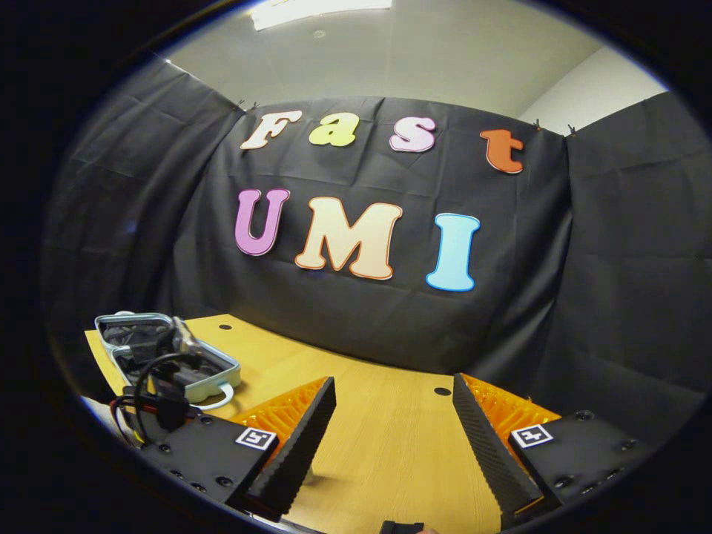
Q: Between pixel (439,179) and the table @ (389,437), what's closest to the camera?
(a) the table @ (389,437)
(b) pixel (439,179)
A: (a)
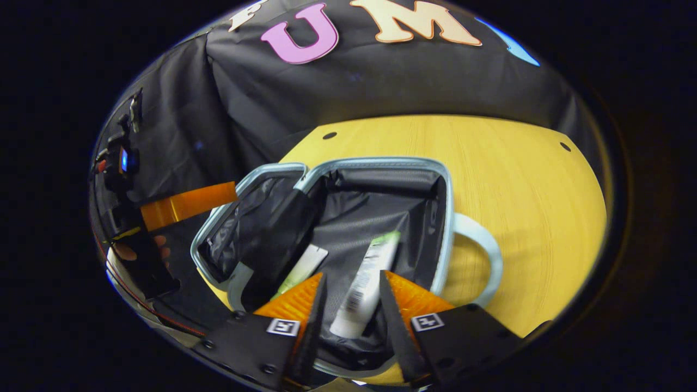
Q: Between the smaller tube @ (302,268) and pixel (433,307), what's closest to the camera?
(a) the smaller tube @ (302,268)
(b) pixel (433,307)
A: (b)
